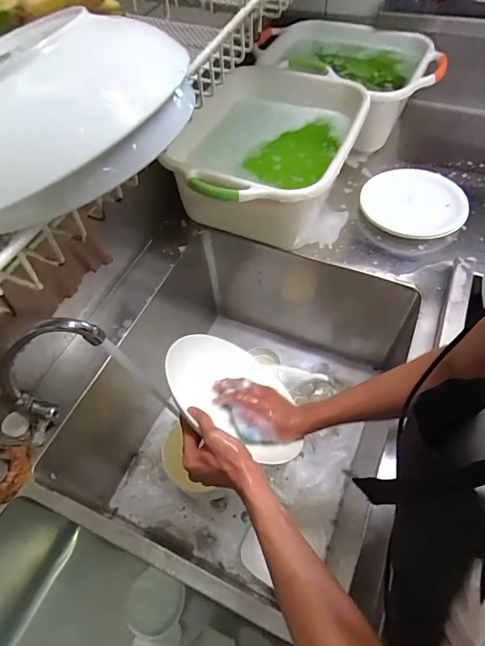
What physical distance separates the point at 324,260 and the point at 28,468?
68.5 cm

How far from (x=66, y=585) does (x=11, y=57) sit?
2.895 feet

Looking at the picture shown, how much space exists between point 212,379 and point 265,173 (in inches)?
19.15

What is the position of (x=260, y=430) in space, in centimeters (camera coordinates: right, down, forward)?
(2.8, 16.5, 60.0)

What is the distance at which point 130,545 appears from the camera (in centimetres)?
57.2

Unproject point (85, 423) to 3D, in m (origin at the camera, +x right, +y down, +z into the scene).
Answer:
(-0.369, 0.238, 0.923)

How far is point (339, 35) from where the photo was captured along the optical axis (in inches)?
42.49

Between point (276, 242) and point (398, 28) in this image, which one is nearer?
point (276, 242)

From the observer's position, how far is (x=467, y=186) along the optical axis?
3.184 ft

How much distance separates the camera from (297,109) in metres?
0.930

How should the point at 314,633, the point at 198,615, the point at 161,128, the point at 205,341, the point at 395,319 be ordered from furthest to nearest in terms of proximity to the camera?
the point at 395,319, the point at 198,615, the point at 205,341, the point at 314,633, the point at 161,128

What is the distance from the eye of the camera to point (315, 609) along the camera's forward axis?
0.366 meters

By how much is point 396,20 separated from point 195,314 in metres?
0.926

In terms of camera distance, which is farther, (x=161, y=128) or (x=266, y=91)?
(x=266, y=91)

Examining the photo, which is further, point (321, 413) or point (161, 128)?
point (321, 413)

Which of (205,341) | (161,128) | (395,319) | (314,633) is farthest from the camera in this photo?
(395,319)

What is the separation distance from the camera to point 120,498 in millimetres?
934

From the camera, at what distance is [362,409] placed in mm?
579

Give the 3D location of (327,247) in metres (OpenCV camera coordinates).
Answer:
(0.190, -0.169, 0.877)

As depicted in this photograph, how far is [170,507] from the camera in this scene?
927mm

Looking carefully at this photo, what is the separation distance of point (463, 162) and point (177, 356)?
907 millimetres

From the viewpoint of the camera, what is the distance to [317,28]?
1.090 meters

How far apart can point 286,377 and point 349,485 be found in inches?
13.89
